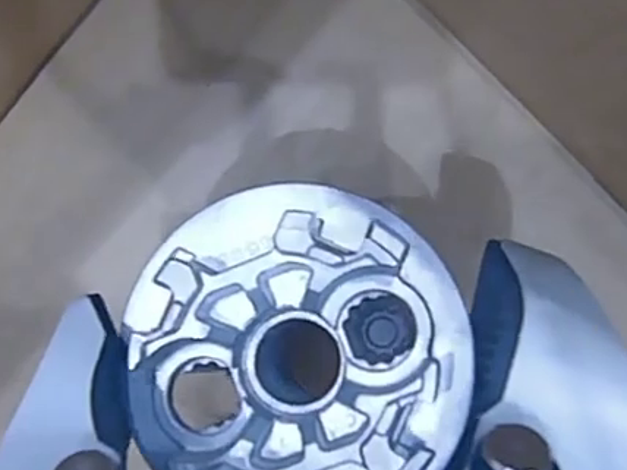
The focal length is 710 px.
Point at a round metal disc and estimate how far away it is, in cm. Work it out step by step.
Location: (296, 409)
Opposite edges: (128, 376), (473, 353)
Span in pixels = √((473 − 128)² + (376 − 353)²) = 346 px
Physical span ≈ 5.2 cm
Depth = focal length × physical span ÷ span in pixels = 710 × 5.2 ÷ 346 = 10.7 cm
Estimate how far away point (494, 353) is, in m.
0.10
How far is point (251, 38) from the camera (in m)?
0.17
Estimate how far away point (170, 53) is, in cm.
17.3
